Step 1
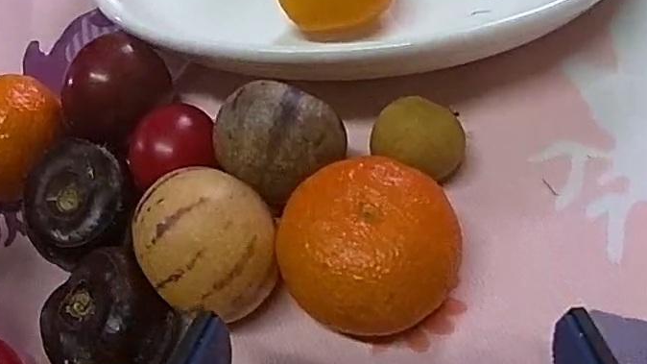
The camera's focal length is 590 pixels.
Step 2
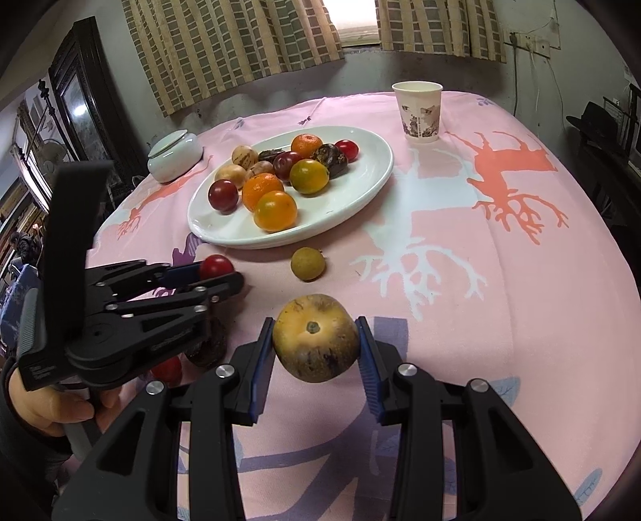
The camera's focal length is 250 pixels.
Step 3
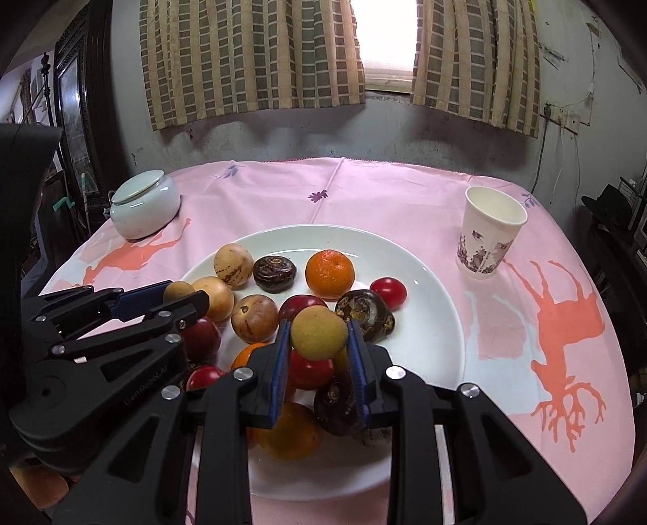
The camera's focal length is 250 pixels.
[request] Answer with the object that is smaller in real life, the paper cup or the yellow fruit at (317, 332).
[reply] the yellow fruit
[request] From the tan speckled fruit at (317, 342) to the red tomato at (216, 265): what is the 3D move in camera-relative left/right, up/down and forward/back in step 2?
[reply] 8.2 cm left, 2.9 cm up, 9.7 cm forward
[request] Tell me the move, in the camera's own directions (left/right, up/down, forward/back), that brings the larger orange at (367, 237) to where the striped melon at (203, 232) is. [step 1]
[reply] 3.8 cm left, 0.1 cm up, 0.2 cm back
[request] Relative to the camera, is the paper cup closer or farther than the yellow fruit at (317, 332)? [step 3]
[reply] farther
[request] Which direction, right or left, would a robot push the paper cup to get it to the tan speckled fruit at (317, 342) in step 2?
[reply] left
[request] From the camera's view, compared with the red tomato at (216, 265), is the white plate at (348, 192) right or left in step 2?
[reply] right
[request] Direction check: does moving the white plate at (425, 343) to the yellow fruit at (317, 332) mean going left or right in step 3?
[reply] left
